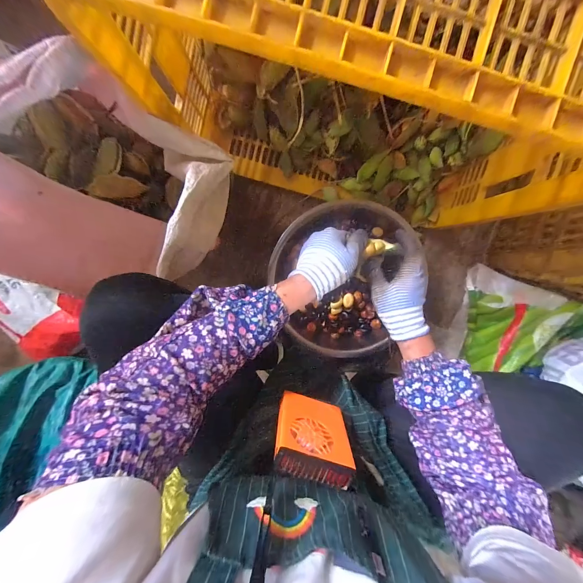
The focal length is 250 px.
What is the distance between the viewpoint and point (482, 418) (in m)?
0.317

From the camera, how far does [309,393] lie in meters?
0.585

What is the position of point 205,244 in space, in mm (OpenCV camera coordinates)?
(-152, -84, 441)

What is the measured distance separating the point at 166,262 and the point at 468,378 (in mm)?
455

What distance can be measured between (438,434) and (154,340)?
14.48 inches

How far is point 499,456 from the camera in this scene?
300mm

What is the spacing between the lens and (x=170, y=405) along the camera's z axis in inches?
8.92

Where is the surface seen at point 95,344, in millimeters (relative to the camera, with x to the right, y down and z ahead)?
(-227, 62, 290)

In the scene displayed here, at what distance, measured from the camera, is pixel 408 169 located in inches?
22.07

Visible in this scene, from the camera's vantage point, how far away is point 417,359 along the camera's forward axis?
0.344 meters

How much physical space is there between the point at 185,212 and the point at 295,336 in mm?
355

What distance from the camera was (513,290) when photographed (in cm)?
56.6

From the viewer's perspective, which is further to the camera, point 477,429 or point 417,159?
point 417,159

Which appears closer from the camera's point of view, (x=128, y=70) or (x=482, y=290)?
(x=128, y=70)

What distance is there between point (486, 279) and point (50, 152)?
0.939 metres

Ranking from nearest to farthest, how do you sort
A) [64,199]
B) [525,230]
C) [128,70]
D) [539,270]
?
[128,70]
[64,199]
[539,270]
[525,230]

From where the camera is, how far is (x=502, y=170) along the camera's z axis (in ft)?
1.444

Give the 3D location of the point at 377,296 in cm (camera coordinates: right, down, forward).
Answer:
(12.4, 0.7, 36.0)

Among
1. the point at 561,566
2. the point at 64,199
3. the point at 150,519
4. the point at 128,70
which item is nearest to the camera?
the point at 150,519

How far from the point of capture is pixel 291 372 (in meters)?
0.591

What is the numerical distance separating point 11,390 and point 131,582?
0.659 meters

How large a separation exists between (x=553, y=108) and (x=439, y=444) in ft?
1.239

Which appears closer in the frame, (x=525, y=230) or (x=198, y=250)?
(x=198, y=250)
